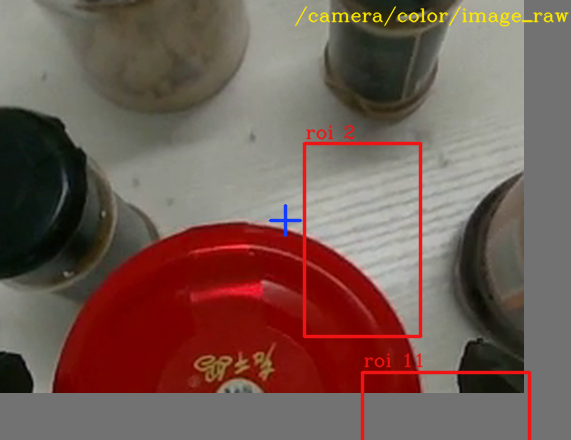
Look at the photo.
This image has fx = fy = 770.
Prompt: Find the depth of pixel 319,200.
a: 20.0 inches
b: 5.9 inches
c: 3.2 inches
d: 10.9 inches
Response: d: 10.9 inches

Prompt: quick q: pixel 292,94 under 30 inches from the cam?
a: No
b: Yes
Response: b: Yes

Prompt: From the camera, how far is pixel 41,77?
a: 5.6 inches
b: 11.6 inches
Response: b: 11.6 inches

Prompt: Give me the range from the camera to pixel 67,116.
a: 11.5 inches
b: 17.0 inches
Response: a: 11.5 inches

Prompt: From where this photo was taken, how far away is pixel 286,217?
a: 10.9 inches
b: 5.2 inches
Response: a: 10.9 inches

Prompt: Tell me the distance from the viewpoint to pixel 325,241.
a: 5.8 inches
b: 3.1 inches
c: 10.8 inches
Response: c: 10.8 inches

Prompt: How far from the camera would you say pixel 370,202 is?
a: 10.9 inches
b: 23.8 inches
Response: a: 10.9 inches

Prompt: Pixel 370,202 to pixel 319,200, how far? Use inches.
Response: 0.7 inches

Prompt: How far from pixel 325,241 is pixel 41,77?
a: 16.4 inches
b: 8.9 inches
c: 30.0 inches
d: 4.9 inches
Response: d: 4.9 inches

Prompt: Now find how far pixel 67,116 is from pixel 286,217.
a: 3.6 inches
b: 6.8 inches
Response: a: 3.6 inches

